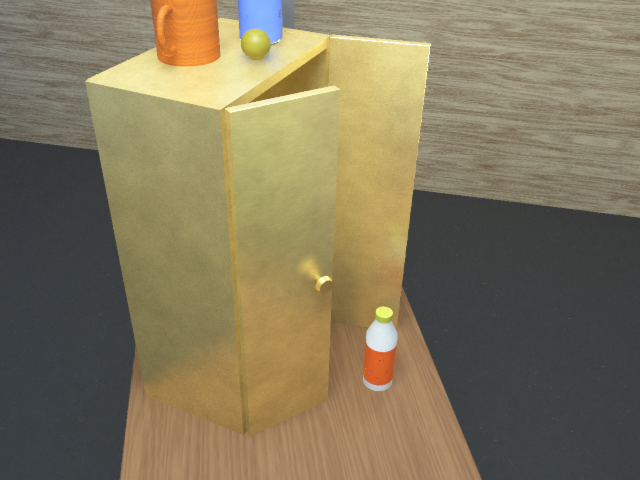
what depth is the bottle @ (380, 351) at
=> About 1.1 m.
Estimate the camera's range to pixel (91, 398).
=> About 2.4 m.
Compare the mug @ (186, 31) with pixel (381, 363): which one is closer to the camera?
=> The mug @ (186, 31).
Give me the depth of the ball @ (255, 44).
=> About 0.9 m.
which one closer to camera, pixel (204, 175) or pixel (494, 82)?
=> Pixel (204, 175).
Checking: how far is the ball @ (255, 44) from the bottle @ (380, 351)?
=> About 0.6 m.
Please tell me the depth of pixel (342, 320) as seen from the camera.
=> About 1.3 m.
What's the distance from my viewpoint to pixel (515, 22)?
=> About 3.1 m.
